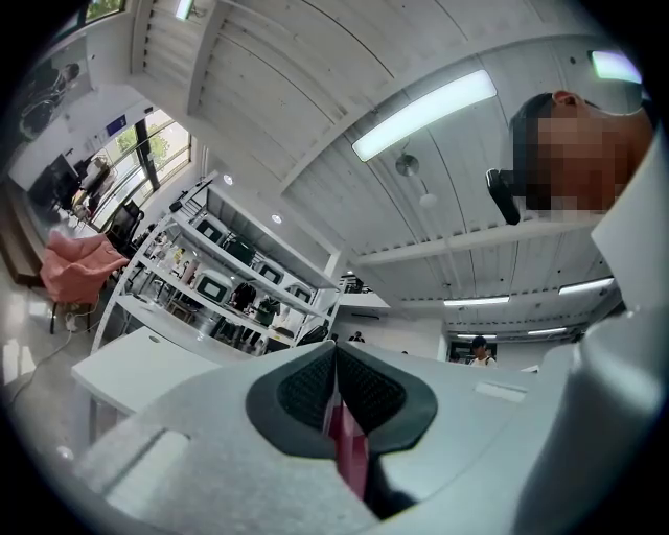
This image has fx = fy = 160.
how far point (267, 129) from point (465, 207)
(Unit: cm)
about 265.7 cm
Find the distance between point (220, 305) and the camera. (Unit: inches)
about 47.1 in
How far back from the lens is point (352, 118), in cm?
about 109.3 cm
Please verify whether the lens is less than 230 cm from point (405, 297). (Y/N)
N
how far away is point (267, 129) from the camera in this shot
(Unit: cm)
about 153.8 cm
